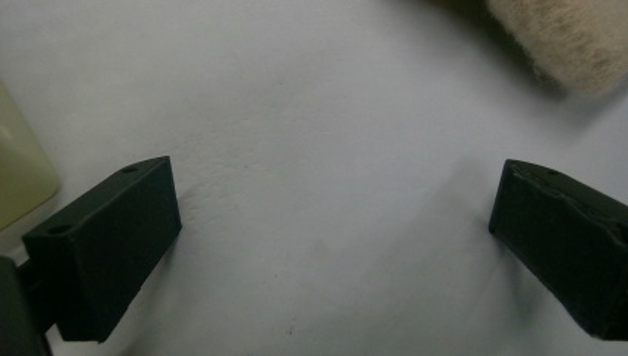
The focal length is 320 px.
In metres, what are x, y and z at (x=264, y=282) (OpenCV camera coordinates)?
(-0.013, 0.029, 0.088)

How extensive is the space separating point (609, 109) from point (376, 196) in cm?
9.6

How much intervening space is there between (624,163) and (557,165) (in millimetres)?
23

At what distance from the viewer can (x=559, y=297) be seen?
6.6 centimetres

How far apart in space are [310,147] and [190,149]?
0.04 m

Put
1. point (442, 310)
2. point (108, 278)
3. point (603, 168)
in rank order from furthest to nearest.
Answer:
point (603, 168), point (442, 310), point (108, 278)

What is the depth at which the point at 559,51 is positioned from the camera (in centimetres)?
10.5

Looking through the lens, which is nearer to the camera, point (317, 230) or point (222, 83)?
point (317, 230)

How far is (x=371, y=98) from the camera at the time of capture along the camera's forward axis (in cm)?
11.5

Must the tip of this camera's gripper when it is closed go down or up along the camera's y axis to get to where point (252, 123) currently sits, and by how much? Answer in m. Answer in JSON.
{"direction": "up", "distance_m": 0.025}

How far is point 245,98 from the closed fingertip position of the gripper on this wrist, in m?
0.05

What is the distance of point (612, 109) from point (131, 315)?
173 mm

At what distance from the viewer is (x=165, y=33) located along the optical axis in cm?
12.5

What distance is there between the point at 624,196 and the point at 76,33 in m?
0.20

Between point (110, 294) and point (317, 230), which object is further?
point (317, 230)

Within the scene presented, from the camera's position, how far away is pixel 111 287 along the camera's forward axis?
0.06 metres

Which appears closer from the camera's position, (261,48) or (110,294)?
(110,294)

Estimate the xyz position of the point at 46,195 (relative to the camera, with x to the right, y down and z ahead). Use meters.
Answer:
(-0.077, 0.005, 0.092)

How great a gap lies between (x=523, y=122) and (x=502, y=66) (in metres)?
0.03

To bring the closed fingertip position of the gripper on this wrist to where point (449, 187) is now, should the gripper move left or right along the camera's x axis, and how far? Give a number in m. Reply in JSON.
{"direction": "right", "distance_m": 0.033}

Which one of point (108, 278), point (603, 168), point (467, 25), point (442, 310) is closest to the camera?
point (108, 278)

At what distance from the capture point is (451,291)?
88 millimetres

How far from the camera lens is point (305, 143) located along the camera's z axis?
4.21 inches

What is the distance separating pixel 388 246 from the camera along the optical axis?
0.09m

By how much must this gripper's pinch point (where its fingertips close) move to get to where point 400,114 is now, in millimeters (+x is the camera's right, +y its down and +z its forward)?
(20, -29, 1)

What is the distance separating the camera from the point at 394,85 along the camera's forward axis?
11.8cm

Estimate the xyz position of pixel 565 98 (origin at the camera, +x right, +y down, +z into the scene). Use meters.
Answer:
(0.095, -0.029, 0.119)
